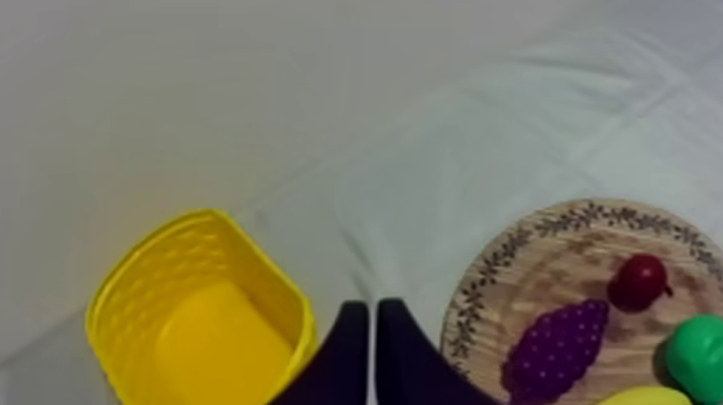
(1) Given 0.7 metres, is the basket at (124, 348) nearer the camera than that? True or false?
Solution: True.
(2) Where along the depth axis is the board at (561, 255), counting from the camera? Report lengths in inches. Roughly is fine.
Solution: 21
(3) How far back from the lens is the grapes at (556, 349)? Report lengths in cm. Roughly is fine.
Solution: 44
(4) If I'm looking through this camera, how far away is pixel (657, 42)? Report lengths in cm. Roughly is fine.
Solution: 70
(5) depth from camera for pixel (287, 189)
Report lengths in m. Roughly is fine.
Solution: 0.68
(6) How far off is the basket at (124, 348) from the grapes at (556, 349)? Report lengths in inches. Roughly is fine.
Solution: 17
